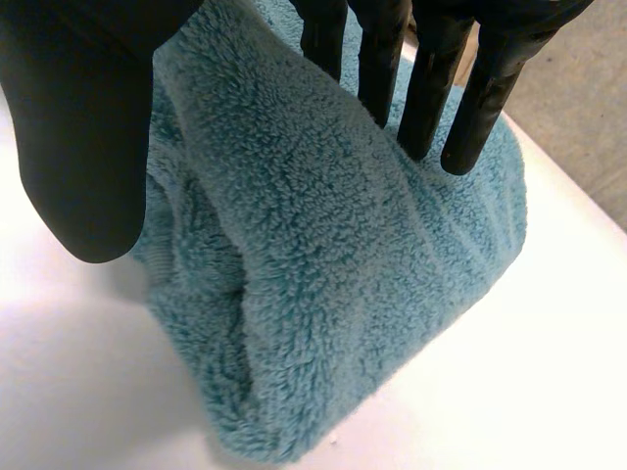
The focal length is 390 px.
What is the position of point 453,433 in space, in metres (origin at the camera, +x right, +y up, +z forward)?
(0.055, -0.078, 0.148)

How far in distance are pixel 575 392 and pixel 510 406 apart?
0.06 meters

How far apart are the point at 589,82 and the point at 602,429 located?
1.915 ft

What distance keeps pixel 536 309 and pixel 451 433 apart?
0.13m

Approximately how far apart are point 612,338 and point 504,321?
126mm

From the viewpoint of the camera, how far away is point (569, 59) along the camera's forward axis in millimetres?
608

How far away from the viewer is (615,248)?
45.3cm

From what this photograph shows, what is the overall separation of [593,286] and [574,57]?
1.521 ft

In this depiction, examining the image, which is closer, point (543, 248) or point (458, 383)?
point (458, 383)

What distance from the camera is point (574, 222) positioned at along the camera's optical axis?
427mm

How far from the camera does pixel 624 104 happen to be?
1.821 feet

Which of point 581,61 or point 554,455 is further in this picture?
point 581,61

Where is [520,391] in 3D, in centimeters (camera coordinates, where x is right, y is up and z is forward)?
(10.1, -7.6, 18.3)

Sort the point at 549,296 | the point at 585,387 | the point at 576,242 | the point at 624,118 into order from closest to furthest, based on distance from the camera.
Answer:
the point at 585,387 → the point at 549,296 → the point at 576,242 → the point at 624,118

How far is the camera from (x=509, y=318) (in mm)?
220

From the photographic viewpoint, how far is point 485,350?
0.19 meters

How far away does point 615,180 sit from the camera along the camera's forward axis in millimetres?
565

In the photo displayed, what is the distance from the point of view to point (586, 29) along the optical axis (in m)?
0.59

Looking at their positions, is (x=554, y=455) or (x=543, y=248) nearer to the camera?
(x=554, y=455)

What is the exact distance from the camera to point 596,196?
582 mm

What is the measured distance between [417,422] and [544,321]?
0.463ft

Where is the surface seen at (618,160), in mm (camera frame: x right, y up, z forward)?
(453, 106, 561)

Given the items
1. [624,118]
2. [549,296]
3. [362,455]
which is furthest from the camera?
[624,118]
